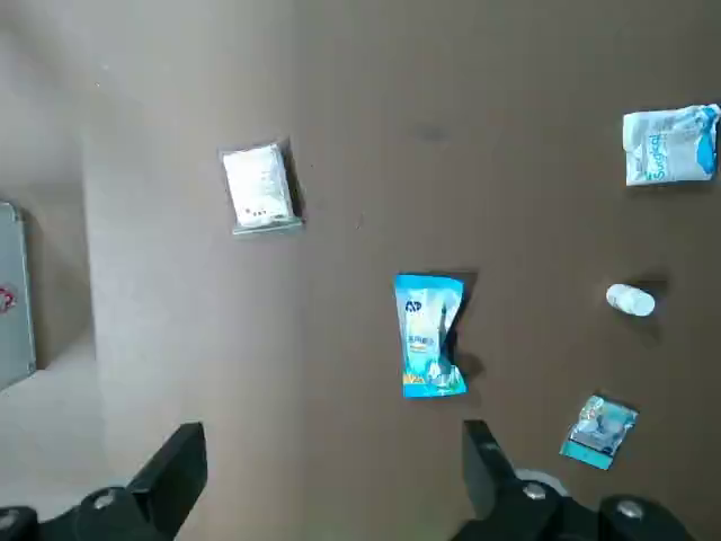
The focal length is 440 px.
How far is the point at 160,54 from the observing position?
0.563 m

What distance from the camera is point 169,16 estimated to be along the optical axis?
55.5 cm

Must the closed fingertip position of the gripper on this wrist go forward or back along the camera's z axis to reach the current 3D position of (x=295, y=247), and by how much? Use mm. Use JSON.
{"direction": "forward", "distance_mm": 442}

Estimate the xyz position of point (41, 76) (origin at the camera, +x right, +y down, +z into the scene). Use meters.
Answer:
(-0.425, -0.260, 0.574)

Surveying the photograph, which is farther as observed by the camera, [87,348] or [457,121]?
[87,348]

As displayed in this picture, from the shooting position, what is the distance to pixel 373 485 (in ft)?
2.133

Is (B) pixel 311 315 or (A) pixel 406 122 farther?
(B) pixel 311 315

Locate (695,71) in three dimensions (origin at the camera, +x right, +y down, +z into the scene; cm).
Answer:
(41.5, -25.0, 53.9)

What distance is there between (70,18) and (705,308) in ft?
3.032

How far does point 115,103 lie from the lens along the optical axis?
576 millimetres

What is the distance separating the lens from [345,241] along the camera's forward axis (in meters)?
0.593

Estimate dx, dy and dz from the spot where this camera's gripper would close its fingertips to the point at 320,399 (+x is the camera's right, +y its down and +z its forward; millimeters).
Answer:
(-51, 130, 476)

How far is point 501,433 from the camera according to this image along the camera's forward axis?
628 millimetres

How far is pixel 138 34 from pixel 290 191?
0.279 metres

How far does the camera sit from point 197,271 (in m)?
0.608

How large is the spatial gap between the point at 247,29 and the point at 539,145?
15.89 inches

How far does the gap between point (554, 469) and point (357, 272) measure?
0.409 metres

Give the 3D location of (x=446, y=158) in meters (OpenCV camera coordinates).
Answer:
(0.111, -0.149, 0.569)

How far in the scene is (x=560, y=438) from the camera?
0.626 meters

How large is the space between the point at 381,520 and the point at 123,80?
2.372 feet

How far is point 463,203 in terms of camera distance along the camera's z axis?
1.896 feet

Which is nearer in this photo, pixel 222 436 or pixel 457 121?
pixel 457 121

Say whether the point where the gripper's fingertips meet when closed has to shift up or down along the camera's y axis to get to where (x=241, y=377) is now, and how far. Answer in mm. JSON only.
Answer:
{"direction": "down", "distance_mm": 97}

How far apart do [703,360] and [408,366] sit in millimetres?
408

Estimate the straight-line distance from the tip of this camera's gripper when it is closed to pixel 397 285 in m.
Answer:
0.448
